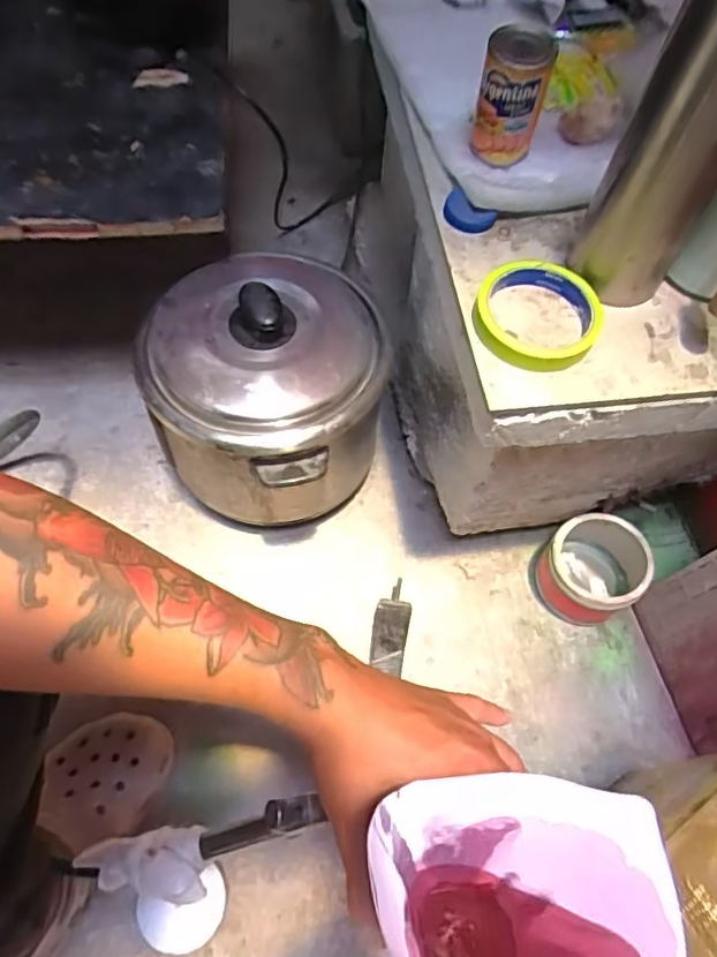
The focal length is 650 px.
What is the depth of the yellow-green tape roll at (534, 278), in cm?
48.5
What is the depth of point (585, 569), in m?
0.684
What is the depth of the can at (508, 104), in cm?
54.0
